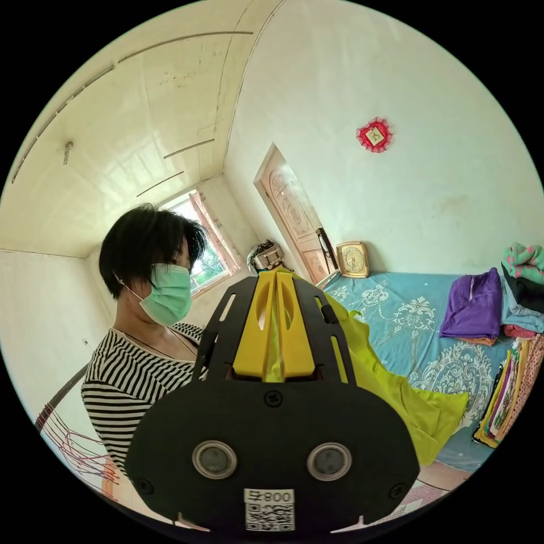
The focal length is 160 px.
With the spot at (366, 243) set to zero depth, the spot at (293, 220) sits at 110 cm.
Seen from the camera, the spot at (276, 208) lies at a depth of 290 cm.
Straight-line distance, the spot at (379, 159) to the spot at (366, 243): 87 cm.
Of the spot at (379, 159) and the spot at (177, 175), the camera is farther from the spot at (177, 175).
